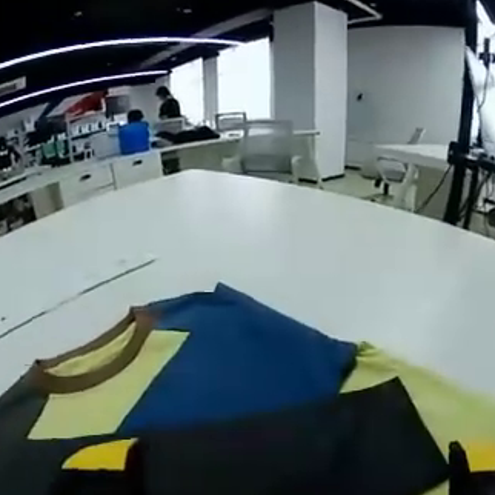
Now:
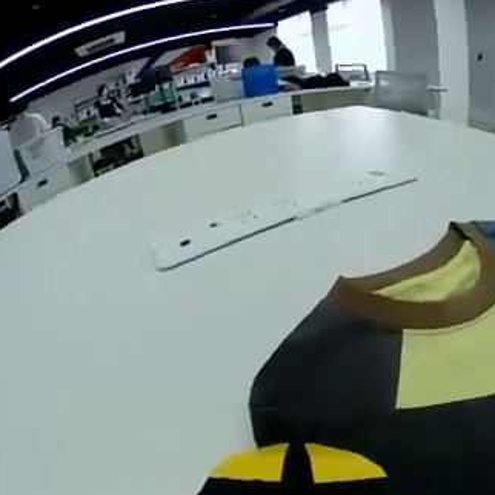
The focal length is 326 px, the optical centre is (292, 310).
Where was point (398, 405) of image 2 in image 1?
[28, 437]
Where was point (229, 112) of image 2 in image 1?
[102, 173]
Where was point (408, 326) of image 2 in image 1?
[55, 392]
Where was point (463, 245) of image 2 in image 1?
[130, 325]
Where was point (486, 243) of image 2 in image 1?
[145, 322]
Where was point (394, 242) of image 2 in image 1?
[90, 328]
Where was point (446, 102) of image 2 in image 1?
[320, 144]
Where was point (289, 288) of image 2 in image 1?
[18, 367]
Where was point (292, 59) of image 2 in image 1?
[178, 109]
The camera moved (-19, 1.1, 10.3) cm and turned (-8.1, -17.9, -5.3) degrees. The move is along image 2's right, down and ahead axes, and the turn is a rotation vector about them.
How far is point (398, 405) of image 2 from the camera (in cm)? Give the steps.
In image 1: (28, 437)
Lens distortion: too large to triangulate
Depth ≈ 13.3 cm
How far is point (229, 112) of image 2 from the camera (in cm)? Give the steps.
In image 1: (102, 173)
Lens distortion: too large to triangulate
Depth ≈ 185.0 cm
